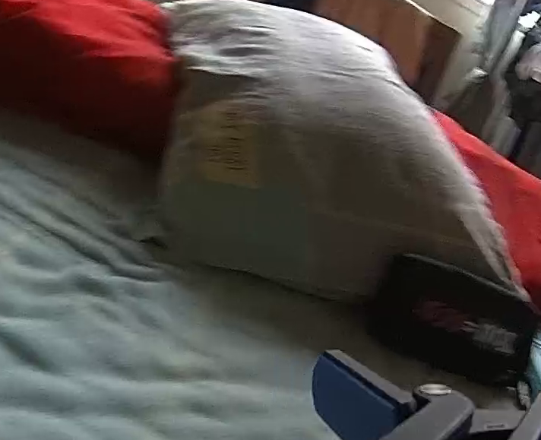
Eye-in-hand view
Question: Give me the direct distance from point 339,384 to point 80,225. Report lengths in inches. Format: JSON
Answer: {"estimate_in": 15.3}

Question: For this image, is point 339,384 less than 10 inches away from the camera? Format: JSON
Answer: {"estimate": true}

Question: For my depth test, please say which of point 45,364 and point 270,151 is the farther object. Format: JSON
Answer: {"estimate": "point 270,151"}

